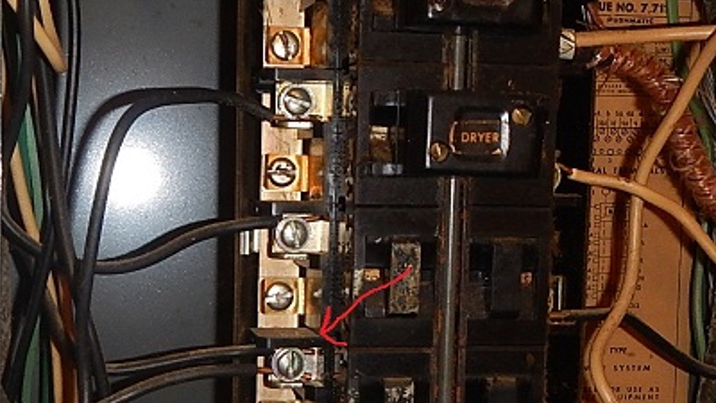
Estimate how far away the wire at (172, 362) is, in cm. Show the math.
Edge pixels: (105, 370), (257, 348)
Physical span ≈ 5.0 cm
Span in pixels = √((257 - 105)² + (370 - 348)²) = 154 px
Focal length ≈ 1160 px
Depth = focal length · physical span / span in pixels = 1160 · 5.0 / 154 = 37.7 cm
